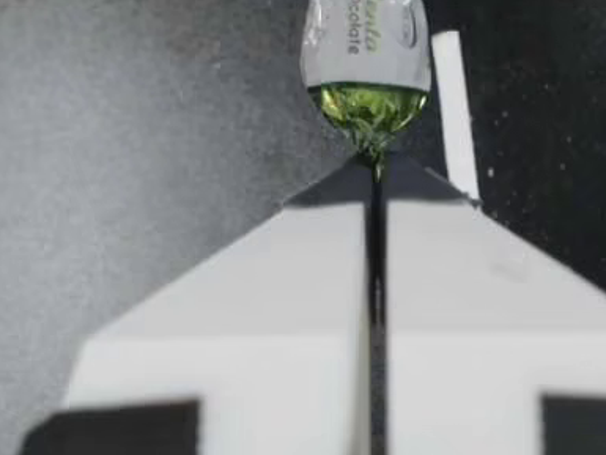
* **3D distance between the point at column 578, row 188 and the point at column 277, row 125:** 105 mm
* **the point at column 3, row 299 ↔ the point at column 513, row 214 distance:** 182 mm
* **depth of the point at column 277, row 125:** 351 mm
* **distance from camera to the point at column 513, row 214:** 331 mm
